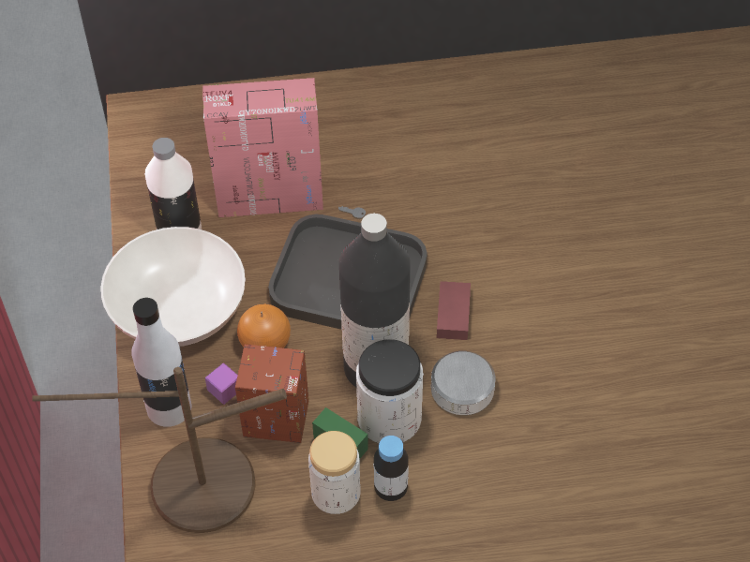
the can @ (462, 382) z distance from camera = 6 ft.
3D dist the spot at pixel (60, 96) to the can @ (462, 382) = 6 ft.
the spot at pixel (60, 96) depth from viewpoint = 11 ft.
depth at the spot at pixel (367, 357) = 6 ft.
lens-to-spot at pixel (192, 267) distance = 7 ft.
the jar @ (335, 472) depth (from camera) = 6 ft.
